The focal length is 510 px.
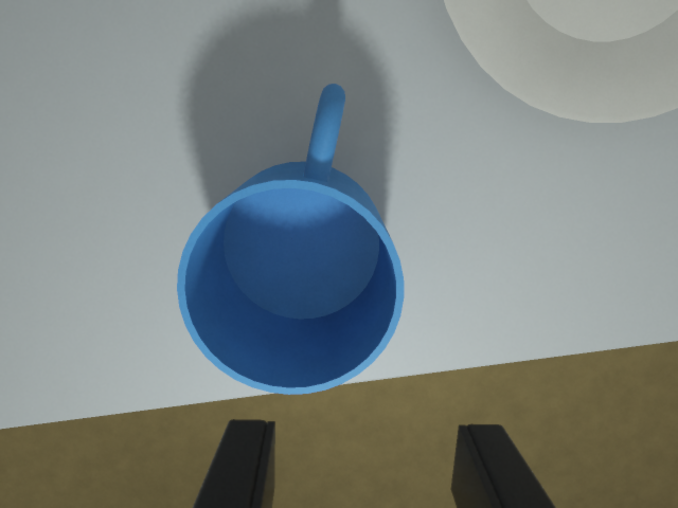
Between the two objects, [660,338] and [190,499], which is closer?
[660,338]

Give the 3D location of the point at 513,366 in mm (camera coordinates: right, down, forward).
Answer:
(448, 290, 1314)

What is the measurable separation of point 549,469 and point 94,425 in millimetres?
1224

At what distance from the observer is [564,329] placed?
28.4cm

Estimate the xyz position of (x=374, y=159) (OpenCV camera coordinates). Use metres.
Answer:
(0.018, -0.048, 0.258)

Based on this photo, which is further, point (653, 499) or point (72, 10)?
point (653, 499)

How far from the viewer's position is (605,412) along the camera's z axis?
1.353 meters

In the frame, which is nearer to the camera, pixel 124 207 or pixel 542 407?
pixel 124 207

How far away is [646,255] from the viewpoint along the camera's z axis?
0.273 metres

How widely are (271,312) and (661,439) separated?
1.502 meters

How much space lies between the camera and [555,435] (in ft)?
4.493

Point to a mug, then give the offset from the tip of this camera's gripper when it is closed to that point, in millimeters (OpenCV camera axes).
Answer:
(293, 273), offset (-28, -23, 183)

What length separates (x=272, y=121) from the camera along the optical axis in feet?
0.827

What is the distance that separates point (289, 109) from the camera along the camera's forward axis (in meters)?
0.251

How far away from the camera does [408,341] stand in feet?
0.932

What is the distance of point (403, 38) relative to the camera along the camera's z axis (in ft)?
0.798

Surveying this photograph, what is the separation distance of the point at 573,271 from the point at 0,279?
30.6cm

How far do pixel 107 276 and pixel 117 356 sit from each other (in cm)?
4.6
